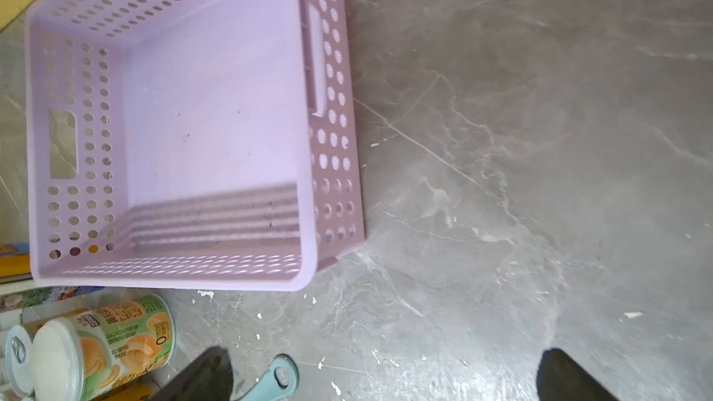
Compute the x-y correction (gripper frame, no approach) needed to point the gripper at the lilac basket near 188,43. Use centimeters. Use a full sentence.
To line the gripper up with the lilac basket near 188,43 in its own frame, it should move 20.5 cm left and 5.1 cm up.
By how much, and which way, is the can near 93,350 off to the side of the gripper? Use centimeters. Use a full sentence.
The arm's lateral step to align the jaws with the can near 93,350 is 25.3 cm left.
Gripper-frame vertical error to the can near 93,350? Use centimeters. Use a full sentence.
The TCP, moving up or down in the gripper's frame to center on the can near 93,350, needs to go 16.9 cm down.
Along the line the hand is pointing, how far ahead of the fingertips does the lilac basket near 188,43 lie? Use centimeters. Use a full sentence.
The axial distance from the jaws to the lilac basket near 188,43 is 31.2 cm.
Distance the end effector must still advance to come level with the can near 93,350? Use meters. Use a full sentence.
In the gripper's forward direction, the gap from the tips to the can near 93,350 measures 0.132 m.
